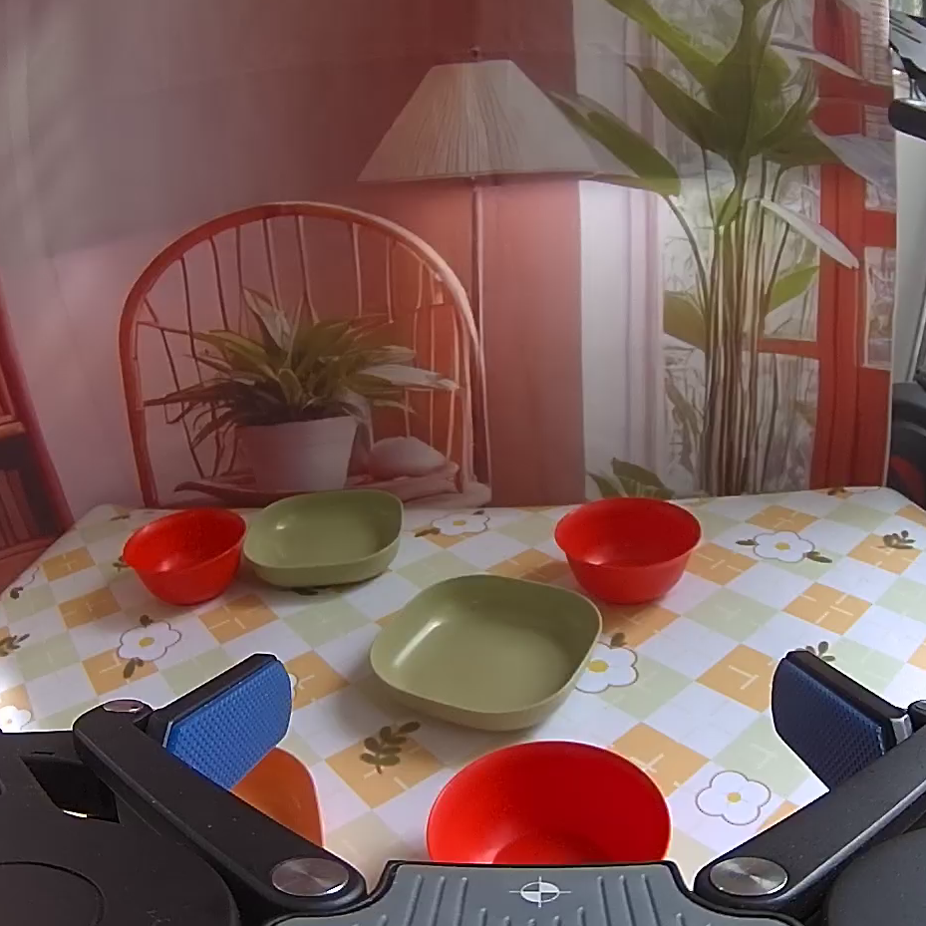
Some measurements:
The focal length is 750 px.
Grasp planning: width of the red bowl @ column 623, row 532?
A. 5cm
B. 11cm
B. 11cm

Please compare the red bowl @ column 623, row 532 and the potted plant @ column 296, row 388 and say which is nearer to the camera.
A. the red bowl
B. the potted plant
A. the red bowl

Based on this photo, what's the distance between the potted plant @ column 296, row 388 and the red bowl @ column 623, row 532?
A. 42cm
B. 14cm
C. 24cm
A. 42cm

